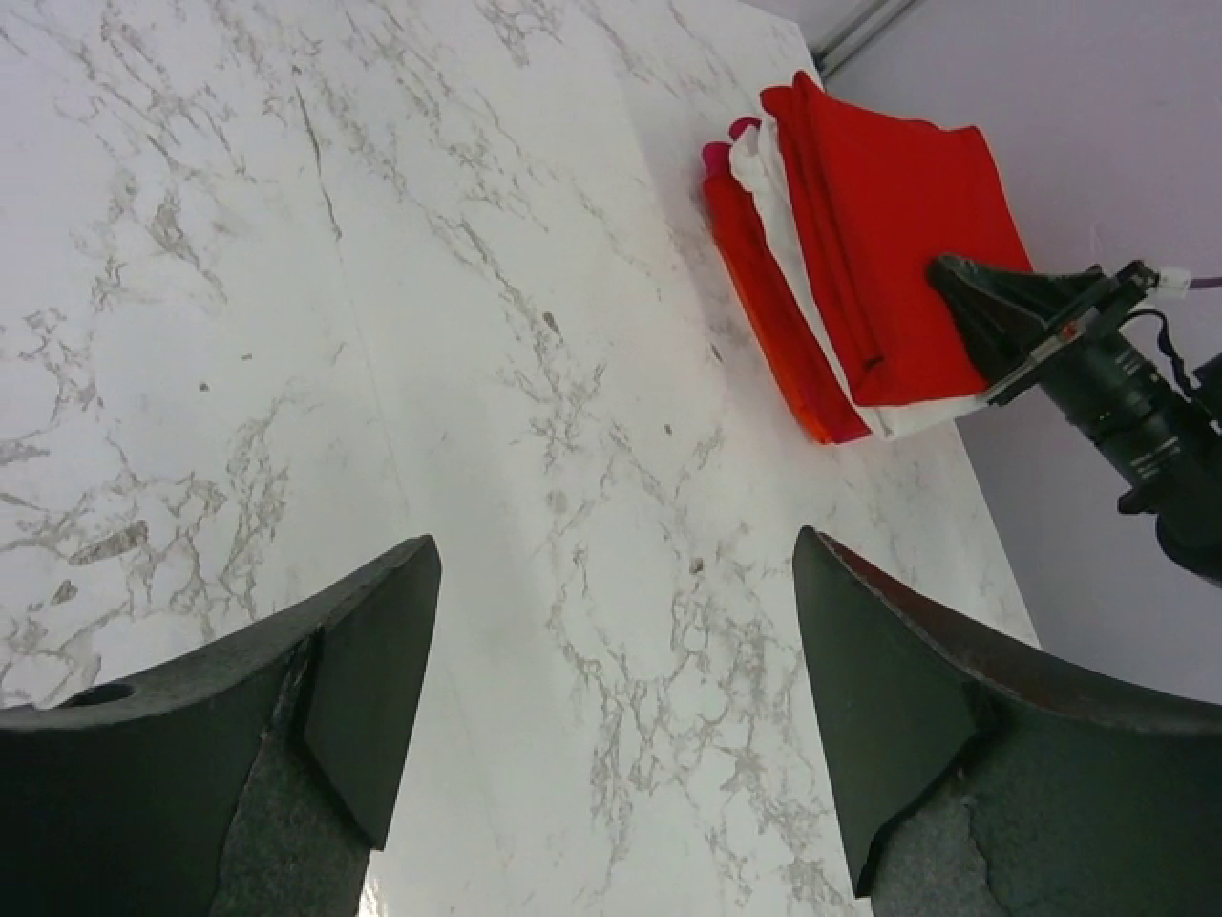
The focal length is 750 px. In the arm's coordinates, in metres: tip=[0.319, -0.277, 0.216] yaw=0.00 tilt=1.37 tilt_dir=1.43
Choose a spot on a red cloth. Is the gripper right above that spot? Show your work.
Red cloth: at (888, 191)
Going straight down, the gripper lands at: (330, 687)
Gap right in the image ≈ 0.269 m
Gap up in the image ≈ 0.317 m
Image right, in the arm's axes = (cos(yaw), sin(yaw)) = (cos(0.00), sin(0.00)) = (1.000, 0.000)
Image up, in the arm's axes = (-sin(yaw), cos(yaw)) = (0.000, 1.000)
Move = gap right × image right + gap up × image up = 0.269 × (1.000, 0.000) + 0.317 × (0.000, 1.000) = (0.269, 0.317) m
New position = tip + move = (0.319, -0.277) + (0.269, 0.317) = (0.588, 0.040) m
Distance to move = √(0.269² + 0.317²) = 0.416 m
Lined up (within 0.02 m)? 0.416 ≥ 0.02, so no
